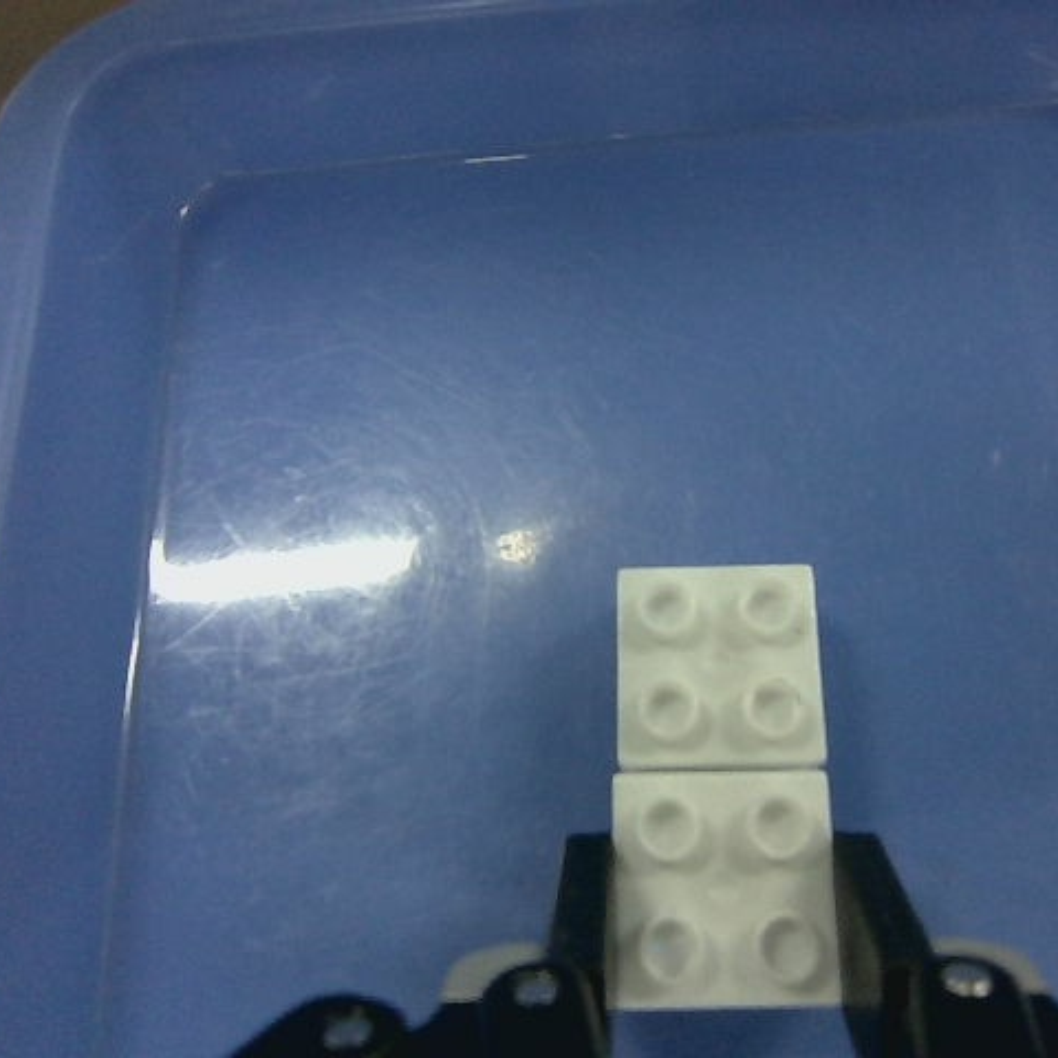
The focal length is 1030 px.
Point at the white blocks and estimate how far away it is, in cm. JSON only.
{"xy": [721, 664], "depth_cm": 16.0}
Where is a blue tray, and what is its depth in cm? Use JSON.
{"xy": [71, 441], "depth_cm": 18.3}
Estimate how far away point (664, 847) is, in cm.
14.8
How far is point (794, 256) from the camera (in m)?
0.21
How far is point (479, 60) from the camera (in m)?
0.21
